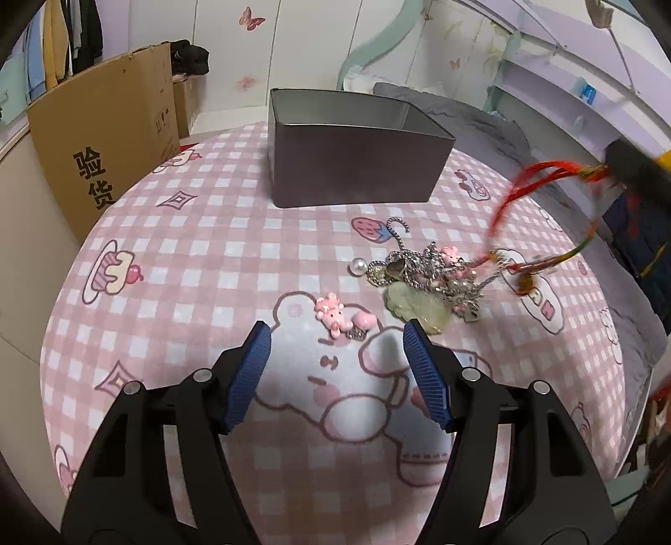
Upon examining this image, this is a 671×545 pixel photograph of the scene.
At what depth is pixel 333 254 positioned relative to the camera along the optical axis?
168mm

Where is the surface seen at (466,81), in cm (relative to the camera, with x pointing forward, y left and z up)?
(127.6, -85.7, 118.2)

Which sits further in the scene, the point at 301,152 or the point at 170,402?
the point at 301,152

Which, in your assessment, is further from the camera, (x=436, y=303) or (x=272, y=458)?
(x=436, y=303)

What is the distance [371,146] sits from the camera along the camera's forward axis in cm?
16.8

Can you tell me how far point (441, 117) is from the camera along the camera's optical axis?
1.057 meters

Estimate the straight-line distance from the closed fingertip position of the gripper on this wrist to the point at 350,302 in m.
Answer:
0.020

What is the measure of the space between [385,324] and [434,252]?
0.249ft

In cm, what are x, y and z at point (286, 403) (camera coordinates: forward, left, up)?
(10.5, 2.4, -6.7)

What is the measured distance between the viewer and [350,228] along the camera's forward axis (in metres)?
0.186

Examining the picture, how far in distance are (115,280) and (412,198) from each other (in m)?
0.244

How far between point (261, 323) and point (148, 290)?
3.25 inches

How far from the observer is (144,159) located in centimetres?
53.5

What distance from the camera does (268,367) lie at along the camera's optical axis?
0.377ft

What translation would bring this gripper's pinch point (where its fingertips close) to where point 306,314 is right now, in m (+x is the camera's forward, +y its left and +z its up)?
(0.007, 0.017, 0.004)

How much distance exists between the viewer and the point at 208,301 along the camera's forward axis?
131mm

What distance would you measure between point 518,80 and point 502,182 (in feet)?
5.568

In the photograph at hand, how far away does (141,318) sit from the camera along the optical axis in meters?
0.113

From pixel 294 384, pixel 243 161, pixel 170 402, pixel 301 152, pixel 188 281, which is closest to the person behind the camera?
pixel 170 402

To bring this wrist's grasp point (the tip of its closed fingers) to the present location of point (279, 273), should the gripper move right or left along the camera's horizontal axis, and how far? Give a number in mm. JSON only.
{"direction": "left", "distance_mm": 34}

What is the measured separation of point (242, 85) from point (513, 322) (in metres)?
1.398

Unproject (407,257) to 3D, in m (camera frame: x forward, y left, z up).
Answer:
(0.176, -0.048, 0.001)

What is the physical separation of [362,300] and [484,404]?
0.097 meters

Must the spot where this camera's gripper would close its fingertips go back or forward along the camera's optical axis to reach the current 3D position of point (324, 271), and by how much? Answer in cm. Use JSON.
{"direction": "forward", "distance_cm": 2.8}

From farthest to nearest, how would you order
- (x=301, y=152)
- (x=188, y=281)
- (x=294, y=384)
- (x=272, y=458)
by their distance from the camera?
(x=301, y=152), (x=188, y=281), (x=294, y=384), (x=272, y=458)

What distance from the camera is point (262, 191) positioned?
0.198 meters
